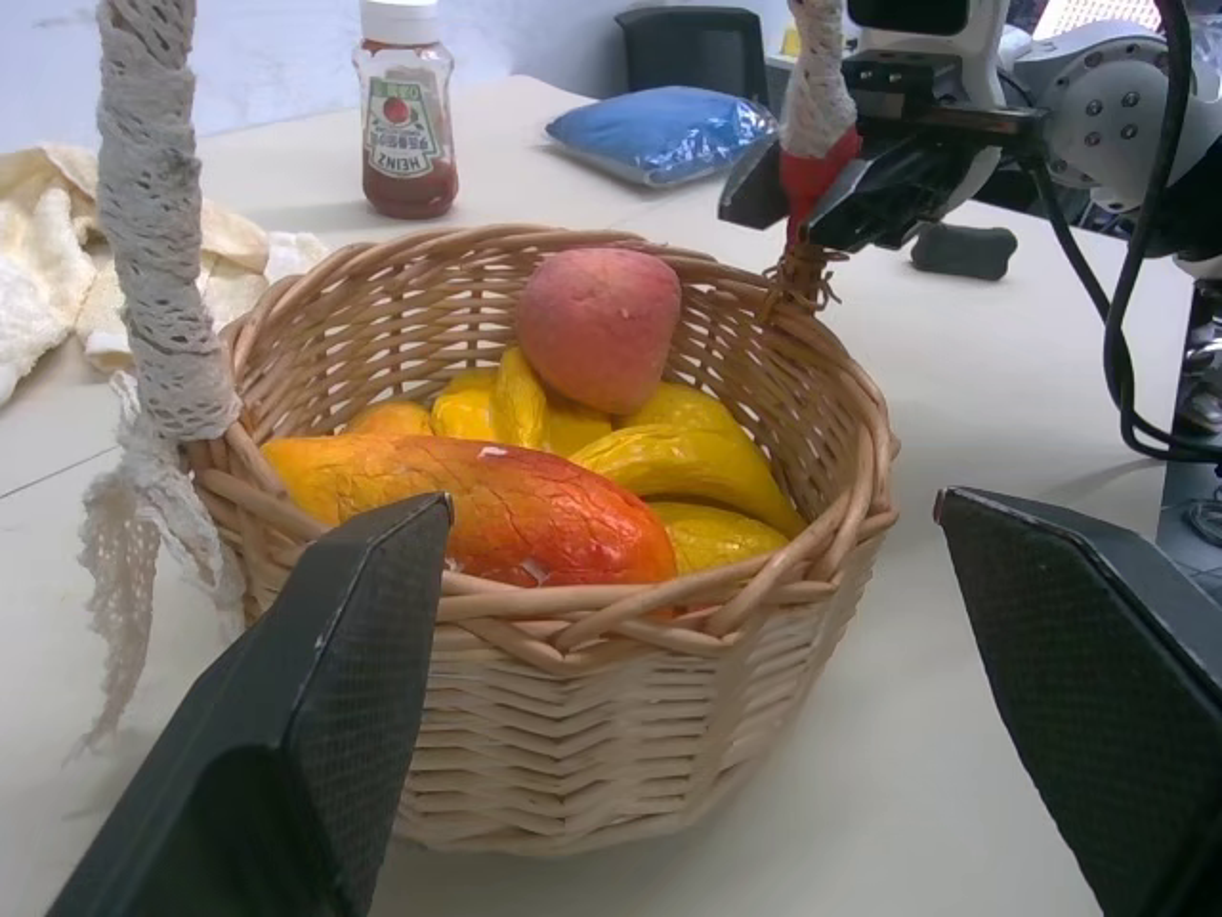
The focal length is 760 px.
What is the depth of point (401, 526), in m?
0.09
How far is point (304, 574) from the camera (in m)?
0.07
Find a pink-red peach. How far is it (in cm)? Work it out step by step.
Position in the image: (598, 325)
Edge pixels: (517, 299), (672, 349)
Size in the image = √((672 - 517)² + (349 - 299)²) = 163 px
True size ≈ 6.0 cm
Depth = focal length · true size / size in the image = 760 · 6.0 / 163 = 28.0 cm
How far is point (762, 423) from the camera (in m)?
0.28
